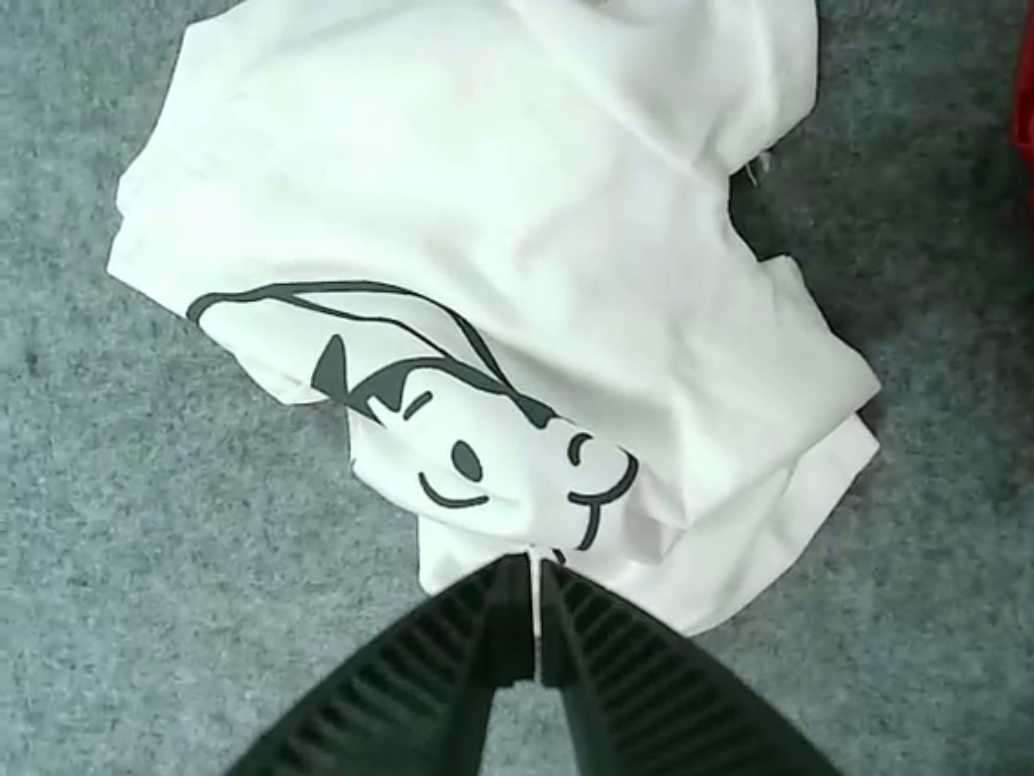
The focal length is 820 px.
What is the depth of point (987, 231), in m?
0.219
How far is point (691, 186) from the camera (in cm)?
20.5
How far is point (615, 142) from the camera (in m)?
0.202
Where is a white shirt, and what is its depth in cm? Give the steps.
Location: (442, 213)
Opposite edges: (189, 316), (820, 316)
Size in pixels = 820 - 189 = 631 px
True size ≈ 15.7 cm
Distance from the camera = focal length · true size / size in pixels = 820 · 15.7 / 631 = 20.4 cm
